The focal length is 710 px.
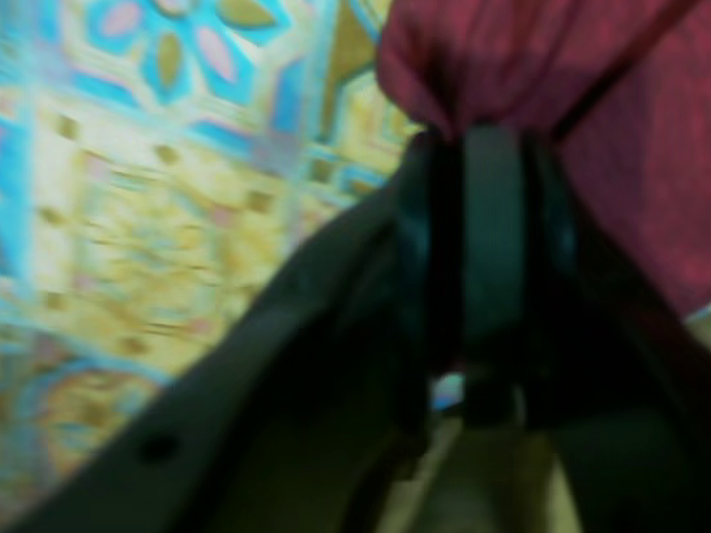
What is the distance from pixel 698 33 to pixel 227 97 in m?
0.14

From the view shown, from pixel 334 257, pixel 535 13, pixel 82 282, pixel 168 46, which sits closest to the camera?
pixel 334 257

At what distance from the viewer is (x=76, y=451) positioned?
314 millimetres

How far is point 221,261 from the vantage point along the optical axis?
246 millimetres

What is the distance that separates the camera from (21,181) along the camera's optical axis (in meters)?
0.26

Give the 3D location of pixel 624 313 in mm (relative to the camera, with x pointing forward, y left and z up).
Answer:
(75, -30, -5)

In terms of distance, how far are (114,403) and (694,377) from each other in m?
0.26

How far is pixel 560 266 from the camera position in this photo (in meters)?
0.09

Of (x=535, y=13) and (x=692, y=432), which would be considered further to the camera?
(x=535, y=13)

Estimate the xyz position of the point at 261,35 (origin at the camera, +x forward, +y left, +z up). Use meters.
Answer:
(0.208, 0.026, 0.067)

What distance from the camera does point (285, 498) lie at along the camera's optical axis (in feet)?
0.25

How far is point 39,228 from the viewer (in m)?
0.27

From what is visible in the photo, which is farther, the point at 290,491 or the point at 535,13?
the point at 535,13

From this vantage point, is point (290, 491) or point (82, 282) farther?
point (82, 282)

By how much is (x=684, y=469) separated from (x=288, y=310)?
0.04 m

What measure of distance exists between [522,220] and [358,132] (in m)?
0.12

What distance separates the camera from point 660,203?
0.534ft

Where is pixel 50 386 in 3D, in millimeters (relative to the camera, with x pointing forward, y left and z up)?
(304, 116, -46)

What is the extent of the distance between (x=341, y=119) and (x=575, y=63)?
7.8 cm

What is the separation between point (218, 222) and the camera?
0.788 feet

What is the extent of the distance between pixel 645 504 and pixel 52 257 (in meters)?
0.25

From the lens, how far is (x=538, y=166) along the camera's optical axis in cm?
9.8

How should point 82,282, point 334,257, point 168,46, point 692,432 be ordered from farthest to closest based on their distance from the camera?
point 82,282 → point 168,46 → point 334,257 → point 692,432
